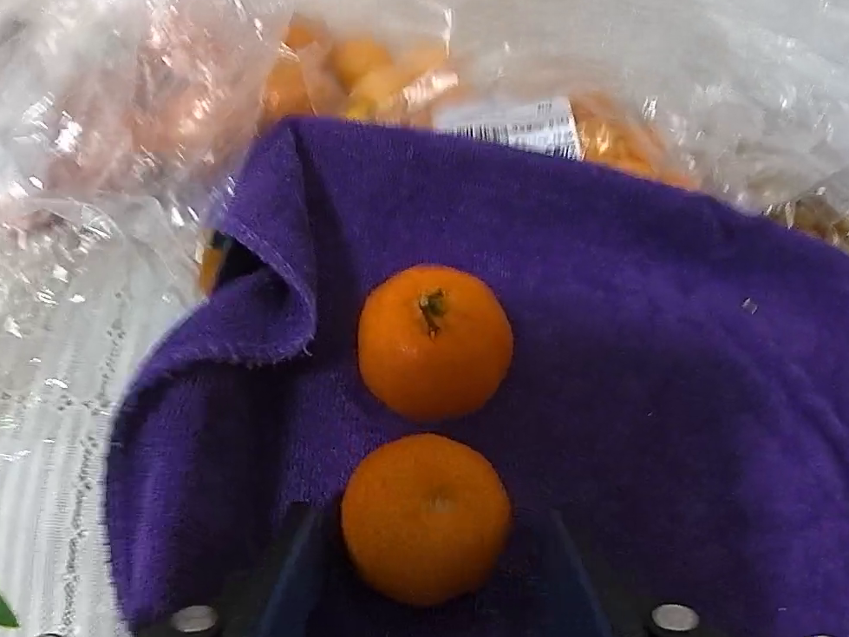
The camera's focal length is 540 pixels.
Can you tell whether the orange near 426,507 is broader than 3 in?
No.

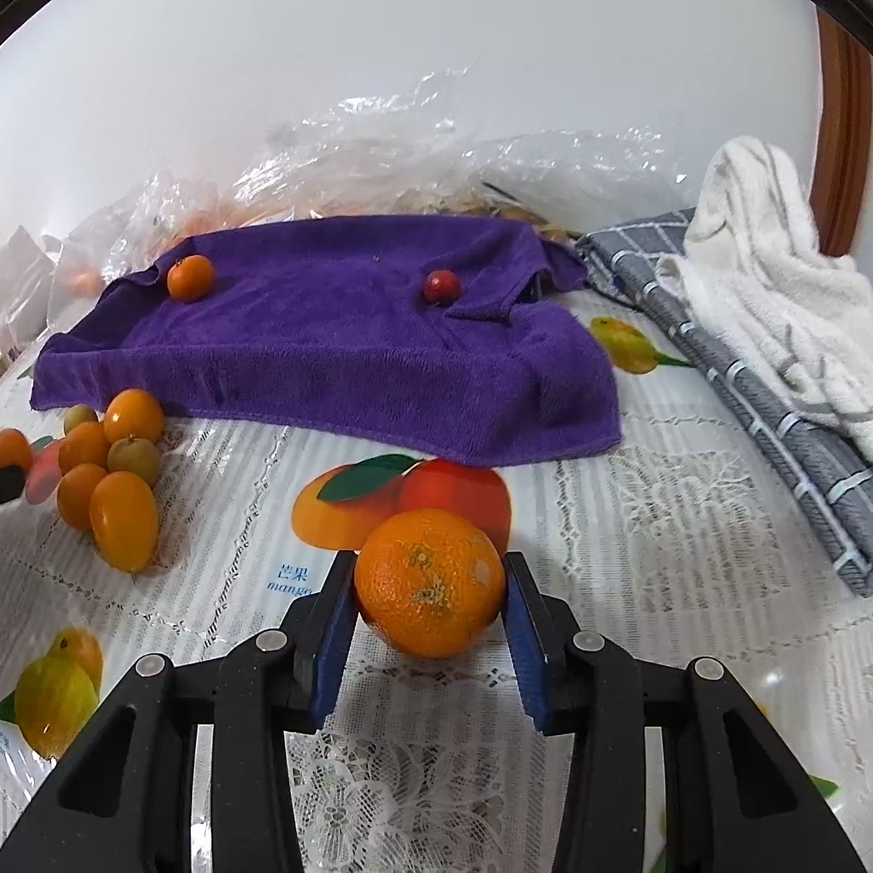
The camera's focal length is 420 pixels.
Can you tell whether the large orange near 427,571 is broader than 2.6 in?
No.

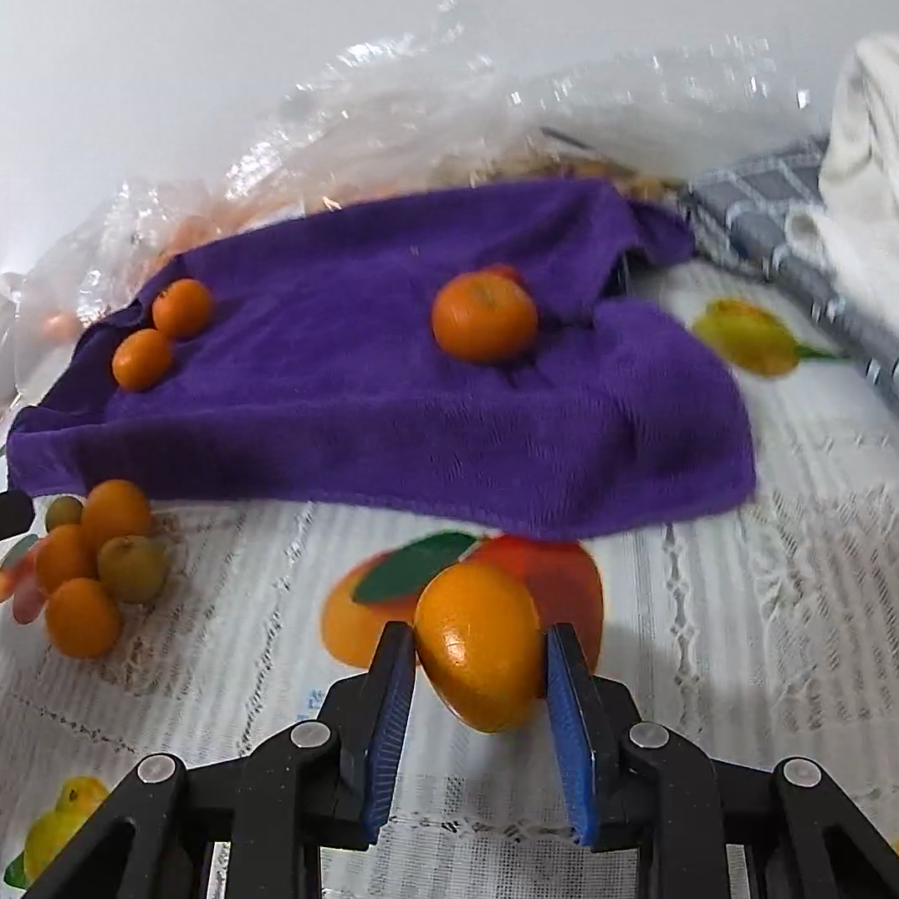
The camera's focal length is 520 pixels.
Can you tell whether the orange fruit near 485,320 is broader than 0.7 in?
Yes.

